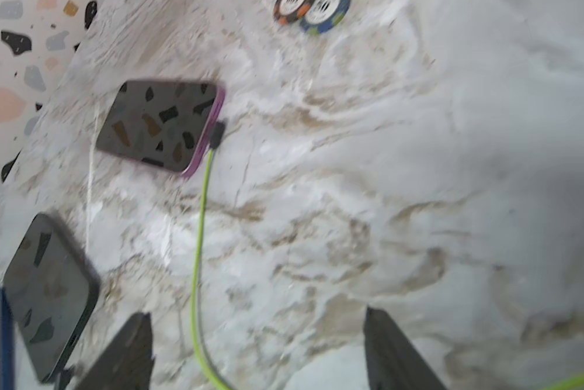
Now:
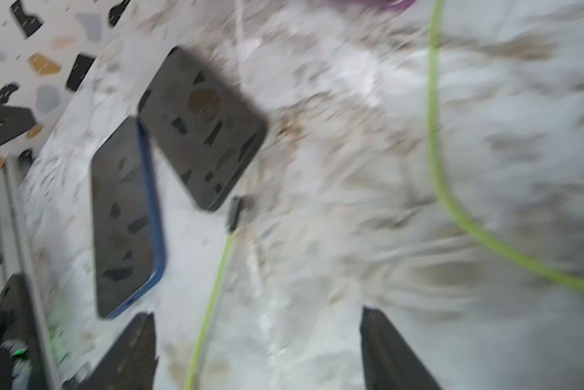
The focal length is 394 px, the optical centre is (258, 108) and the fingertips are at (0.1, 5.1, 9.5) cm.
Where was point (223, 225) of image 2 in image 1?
out of view
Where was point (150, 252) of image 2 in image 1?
out of view
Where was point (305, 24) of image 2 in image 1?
[131, 188]
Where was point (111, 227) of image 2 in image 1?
out of view
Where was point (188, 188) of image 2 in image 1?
[33, 361]
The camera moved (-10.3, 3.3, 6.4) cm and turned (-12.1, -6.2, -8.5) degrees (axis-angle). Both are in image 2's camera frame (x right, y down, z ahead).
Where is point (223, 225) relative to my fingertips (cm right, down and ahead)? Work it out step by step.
In image 1: out of view, so can't triangulate
Estimated depth ≈ 24.9 cm
Right of the camera ≈ -2.2 cm
Down from the camera ≈ 6.9 cm
Offset = (right, down, depth) - fingertips = (-2.2, 6.9, 24.9) - (0.1, 5.1, 9.5) = (-2.3, 1.8, 15.4) cm
If I closed now, would that point be between the fingertips? no
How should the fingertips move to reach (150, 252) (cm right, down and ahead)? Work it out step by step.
In image 1: out of view, so can't triangulate
Estimated depth ≈ 27.2 cm
Right of the camera ≈ -7.4 cm
Down from the camera ≈ 9.3 cm
Offset = (right, down, depth) - fingertips = (-7.4, 9.3, 27.2) - (0.1, 5.1, 9.5) = (-7.5, 4.2, 17.7) cm
If I closed now, would that point be between the fingertips? no
